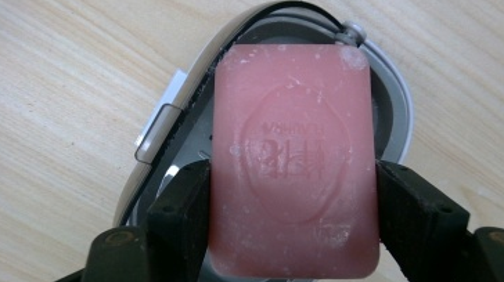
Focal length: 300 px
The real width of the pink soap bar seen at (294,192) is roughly 1.9 in.
